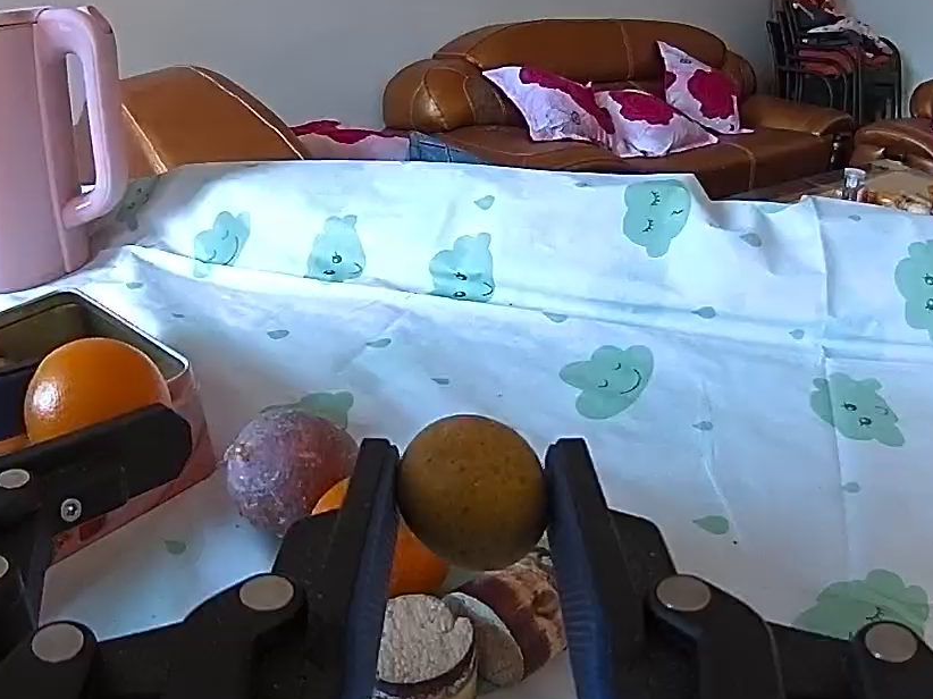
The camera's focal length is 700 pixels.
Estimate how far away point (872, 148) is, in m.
2.877
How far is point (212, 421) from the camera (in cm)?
30.9
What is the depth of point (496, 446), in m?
0.112
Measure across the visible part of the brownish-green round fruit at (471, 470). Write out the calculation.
Actual size ≈ 2.6 cm
Edges: (471, 415), (471, 567)
Size in pixels = 567 - 415 = 152 px
